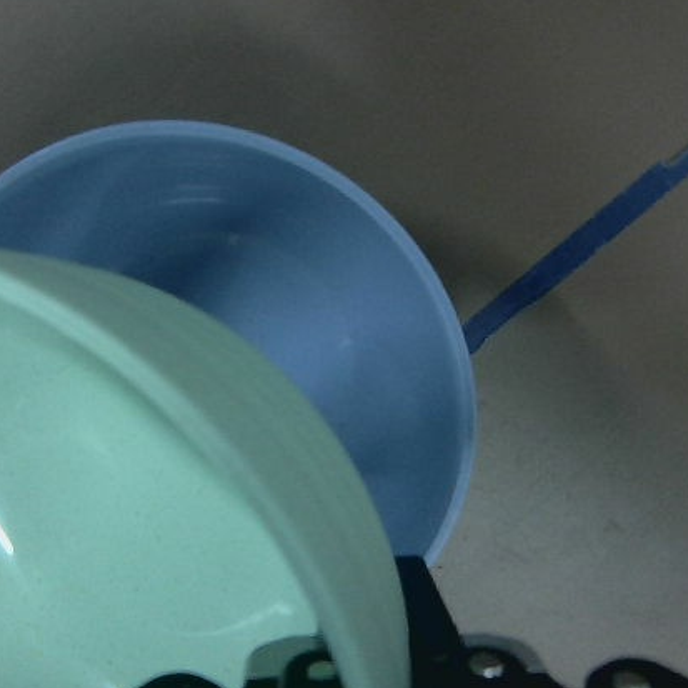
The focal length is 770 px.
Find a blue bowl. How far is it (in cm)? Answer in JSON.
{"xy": [215, 215], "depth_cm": 23.4}
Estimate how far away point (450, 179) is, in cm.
24.5
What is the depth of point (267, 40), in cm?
23.8
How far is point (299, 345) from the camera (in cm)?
25.0
